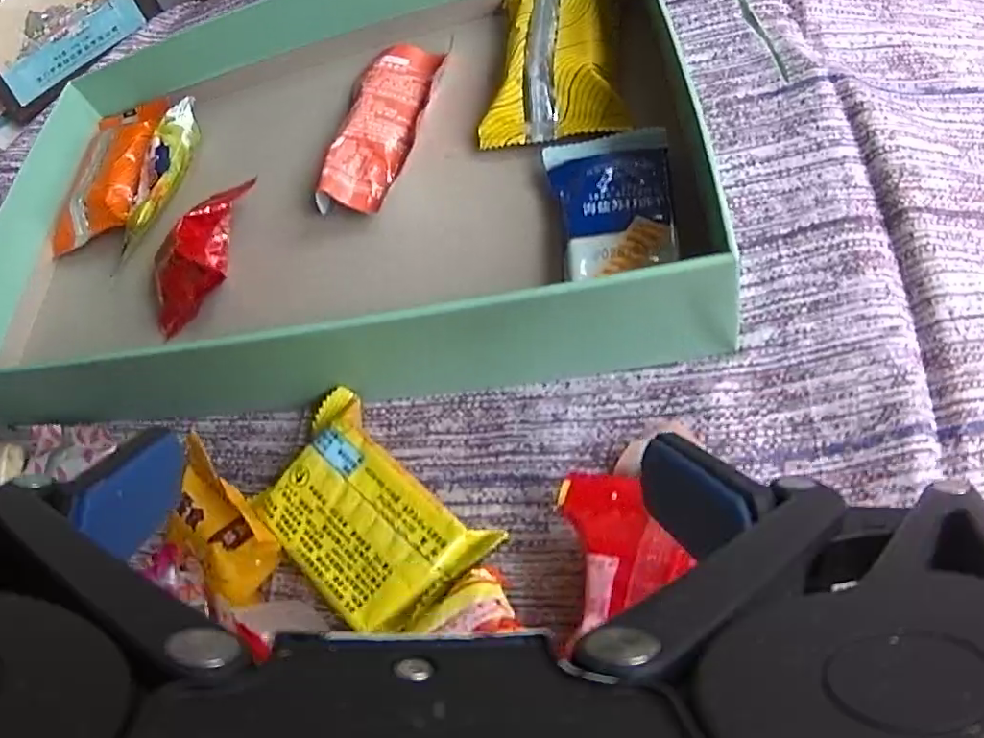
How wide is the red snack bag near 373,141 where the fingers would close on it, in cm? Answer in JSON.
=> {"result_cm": 3.5}
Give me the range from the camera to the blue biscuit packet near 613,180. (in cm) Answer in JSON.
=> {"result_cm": 27.4}
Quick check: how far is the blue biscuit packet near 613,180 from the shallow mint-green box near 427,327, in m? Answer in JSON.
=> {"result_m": 0.104}
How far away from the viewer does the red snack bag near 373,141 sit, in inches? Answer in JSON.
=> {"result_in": 13.5}
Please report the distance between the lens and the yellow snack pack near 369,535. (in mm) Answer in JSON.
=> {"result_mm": 225}
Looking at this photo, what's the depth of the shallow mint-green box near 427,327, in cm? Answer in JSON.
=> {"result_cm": 22.7}
